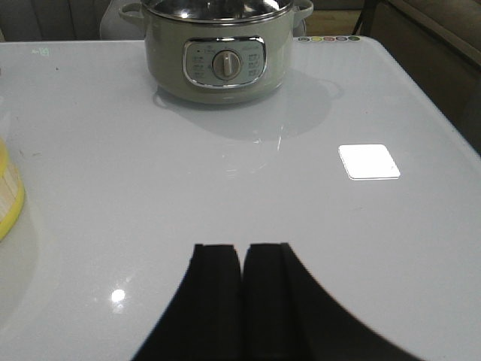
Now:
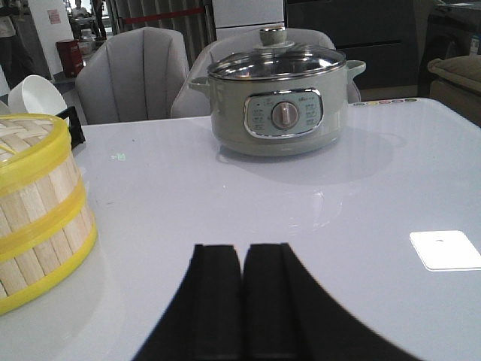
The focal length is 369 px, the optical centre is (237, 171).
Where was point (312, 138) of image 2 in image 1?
[254, 88]
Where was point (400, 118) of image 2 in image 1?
[342, 61]
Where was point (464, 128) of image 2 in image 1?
[398, 79]
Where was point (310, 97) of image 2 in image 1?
[253, 46]
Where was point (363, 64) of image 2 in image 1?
[311, 6]
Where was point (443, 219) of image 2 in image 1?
[365, 185]
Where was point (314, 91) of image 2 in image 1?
[258, 40]
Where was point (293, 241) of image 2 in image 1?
[229, 207]
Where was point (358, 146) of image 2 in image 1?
[299, 94]
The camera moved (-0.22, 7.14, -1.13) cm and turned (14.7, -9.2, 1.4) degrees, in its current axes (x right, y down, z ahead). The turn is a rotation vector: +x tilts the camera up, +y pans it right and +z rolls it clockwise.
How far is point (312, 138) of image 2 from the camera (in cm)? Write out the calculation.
Match in image 1: (254, 88)
Lens distortion: small
Without the rotation = (254, 88) rotated by (-14.7, 9.2, -1.4) degrees = (313, 182)
Disparity in y = 182 - 138 = 44 px
Pixels from centre = 182 - 171 = 11 px
Depth = (focal length * move down - pixels from centre * move ahead) / disparity = (369 * 7.14 - 11 * (-1.13)) / 44 = (2634.66 - (-12.43)) / 44 = 2647.09 / 44 = 60.2 cm
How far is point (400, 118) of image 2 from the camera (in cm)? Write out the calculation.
Match in image 1: (342, 61)
Lens distortion: small
Without the rotation = (342, 61) rotated by (-14.7, 9.2, -1.4) degrees = (402, 152)
Disparity in y = 152 - 118 = 34 px
Pixels from centre = 152 - 171 = -19 px
Depth = (focal length * move down - pixels from centre * move ahead) / disparity = (369 * 7.14 - (-19) * (-1.13)) / 34 = (2634.66 - 21.47) / 34 = 2613.19 / 34 = 76.9 cm
